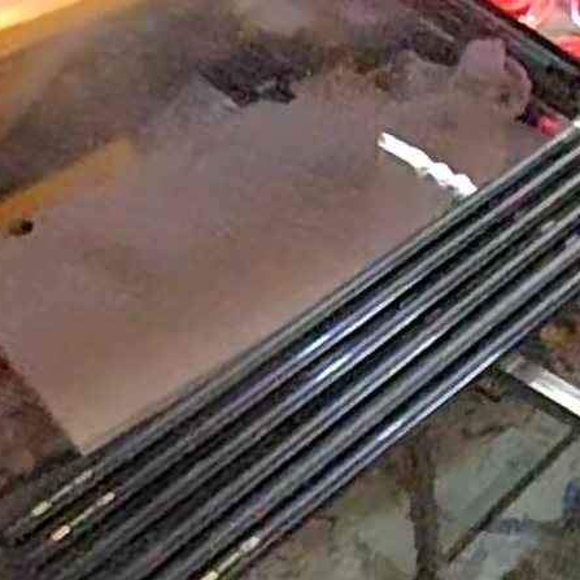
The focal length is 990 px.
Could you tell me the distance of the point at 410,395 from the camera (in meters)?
0.770

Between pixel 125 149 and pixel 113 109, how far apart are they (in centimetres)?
6.0

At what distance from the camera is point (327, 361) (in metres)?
0.811

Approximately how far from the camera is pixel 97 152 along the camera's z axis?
1370mm

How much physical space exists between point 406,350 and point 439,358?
29mm

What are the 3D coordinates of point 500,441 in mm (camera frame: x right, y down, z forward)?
(286, 206, 1313)

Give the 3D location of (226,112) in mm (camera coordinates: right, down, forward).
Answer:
(-82, -237, 1404)

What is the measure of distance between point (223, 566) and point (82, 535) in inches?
4.42

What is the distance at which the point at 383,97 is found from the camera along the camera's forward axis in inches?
56.92

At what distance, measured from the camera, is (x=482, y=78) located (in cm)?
142.3

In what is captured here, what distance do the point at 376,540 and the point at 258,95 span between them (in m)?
0.636

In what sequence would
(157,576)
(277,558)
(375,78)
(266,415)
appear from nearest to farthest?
1. (157,576)
2. (266,415)
3. (277,558)
4. (375,78)

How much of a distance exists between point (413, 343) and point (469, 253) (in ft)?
0.350

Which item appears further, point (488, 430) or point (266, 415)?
point (488, 430)

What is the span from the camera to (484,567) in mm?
1228

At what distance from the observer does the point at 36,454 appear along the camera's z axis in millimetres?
1326

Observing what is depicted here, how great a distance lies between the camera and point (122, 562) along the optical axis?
705 mm

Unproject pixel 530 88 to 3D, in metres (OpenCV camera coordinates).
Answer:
(0.340, -0.282, 1.407)

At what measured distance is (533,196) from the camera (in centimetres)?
89.2

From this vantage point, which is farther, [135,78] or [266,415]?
[135,78]

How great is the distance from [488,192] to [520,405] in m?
0.511

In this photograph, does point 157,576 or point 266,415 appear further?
point 266,415

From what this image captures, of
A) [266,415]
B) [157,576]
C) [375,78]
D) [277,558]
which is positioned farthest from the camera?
[375,78]
